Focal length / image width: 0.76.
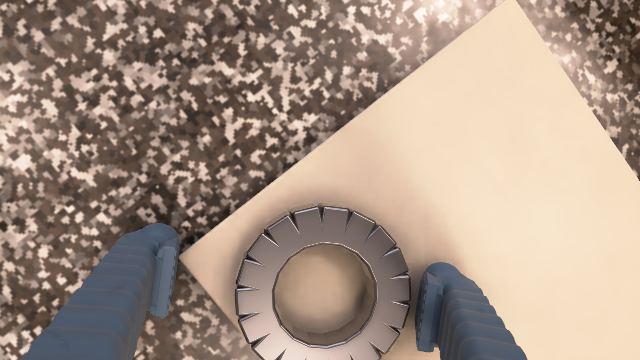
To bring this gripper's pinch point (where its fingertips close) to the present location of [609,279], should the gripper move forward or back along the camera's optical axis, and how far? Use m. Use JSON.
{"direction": "forward", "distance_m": 0.026}

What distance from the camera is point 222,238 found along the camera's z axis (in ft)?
0.945

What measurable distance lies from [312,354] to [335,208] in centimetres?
8.3

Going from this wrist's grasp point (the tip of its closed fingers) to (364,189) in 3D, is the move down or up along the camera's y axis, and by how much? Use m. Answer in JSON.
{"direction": "up", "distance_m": 0.056}

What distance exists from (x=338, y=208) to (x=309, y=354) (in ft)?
0.273

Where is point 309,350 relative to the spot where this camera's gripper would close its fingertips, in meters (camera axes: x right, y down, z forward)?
(0.007, 0.033, -0.021)

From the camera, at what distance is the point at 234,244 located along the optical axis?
28.9 centimetres

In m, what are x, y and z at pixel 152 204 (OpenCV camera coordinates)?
(-0.101, 0.015, 0.298)

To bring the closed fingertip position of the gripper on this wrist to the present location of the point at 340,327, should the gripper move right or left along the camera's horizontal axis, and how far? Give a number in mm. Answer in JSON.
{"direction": "right", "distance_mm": 25}

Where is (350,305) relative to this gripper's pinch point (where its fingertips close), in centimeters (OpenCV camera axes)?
(3.2, 1.4, 0.4)

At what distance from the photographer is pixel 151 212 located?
298 mm

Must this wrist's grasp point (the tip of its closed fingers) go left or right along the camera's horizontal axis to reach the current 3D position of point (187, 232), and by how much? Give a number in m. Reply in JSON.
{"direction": "left", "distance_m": 0.068}

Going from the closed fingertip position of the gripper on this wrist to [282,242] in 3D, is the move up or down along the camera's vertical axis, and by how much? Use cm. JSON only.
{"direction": "up", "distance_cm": 2.8}

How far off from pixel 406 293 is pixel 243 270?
0.093 m

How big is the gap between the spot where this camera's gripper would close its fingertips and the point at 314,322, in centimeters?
2.6

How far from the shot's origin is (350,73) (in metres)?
0.311

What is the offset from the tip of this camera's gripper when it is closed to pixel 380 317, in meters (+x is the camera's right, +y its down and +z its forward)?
(0.047, 0.016, -0.016)

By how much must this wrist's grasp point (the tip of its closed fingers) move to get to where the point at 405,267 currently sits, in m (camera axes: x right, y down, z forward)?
(0.062, -0.012, -0.016)

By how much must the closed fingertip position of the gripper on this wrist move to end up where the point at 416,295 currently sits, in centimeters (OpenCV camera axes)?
(7.3, 0.9, 0.9)

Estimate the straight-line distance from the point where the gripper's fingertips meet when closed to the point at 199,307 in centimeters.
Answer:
6.4
